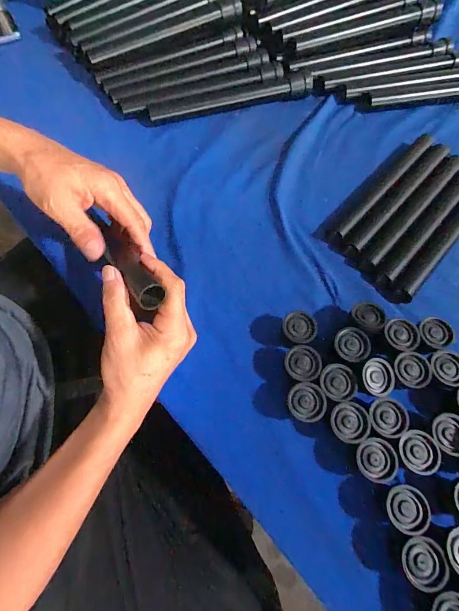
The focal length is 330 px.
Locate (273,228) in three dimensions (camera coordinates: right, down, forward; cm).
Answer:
(5.6, -9.9, 41.9)

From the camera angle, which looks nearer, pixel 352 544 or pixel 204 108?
pixel 352 544

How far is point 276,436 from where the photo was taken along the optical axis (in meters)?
0.32

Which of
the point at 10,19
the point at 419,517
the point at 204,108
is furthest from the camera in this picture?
the point at 10,19

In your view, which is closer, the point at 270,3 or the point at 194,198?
the point at 194,198

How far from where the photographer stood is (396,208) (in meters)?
0.41

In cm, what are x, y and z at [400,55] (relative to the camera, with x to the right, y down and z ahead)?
(27.0, -39.5, 51.8)

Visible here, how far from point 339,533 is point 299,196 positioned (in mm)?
369

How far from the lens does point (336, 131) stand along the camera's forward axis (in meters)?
0.48

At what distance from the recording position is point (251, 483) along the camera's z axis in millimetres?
299

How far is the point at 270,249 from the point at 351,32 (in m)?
0.39

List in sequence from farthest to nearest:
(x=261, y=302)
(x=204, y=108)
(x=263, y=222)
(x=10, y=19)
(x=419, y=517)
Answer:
(x=10, y=19), (x=204, y=108), (x=263, y=222), (x=261, y=302), (x=419, y=517)

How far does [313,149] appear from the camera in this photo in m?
0.46

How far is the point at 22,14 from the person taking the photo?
551 mm

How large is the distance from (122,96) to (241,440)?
19.07 inches

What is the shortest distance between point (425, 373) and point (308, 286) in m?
0.15

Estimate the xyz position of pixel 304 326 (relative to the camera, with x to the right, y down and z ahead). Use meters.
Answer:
(0.076, 0.021, 0.333)

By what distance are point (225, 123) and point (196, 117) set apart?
0.04m

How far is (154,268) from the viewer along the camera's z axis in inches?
11.24

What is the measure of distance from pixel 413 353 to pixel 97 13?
65.1 centimetres

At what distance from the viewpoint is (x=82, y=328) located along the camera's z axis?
44.3 centimetres

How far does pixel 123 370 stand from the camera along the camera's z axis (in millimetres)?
274

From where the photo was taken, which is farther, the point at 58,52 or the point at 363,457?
the point at 58,52
